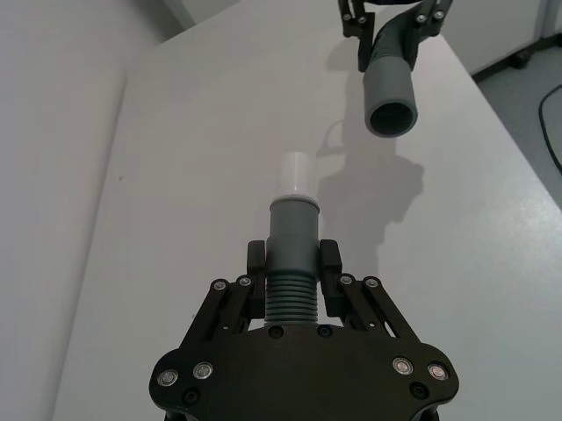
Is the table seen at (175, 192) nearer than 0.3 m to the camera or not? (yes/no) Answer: No
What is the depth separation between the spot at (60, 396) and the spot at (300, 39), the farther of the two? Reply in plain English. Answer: Roughly 0.132 m farther from the camera.
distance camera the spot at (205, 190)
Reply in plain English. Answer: It's about 0.432 m away.
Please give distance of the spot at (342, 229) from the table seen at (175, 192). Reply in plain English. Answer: Best guess: 0.244 m.
